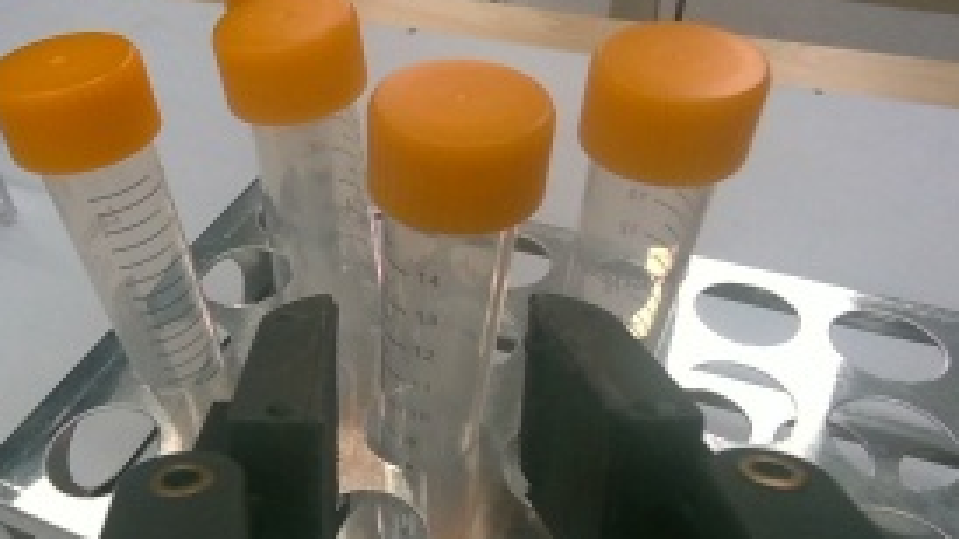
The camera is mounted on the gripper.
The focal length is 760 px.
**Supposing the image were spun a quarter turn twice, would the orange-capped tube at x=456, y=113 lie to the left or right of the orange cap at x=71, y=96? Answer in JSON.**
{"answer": "left"}

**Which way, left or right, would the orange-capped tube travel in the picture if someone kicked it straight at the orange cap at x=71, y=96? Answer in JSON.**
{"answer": "left"}

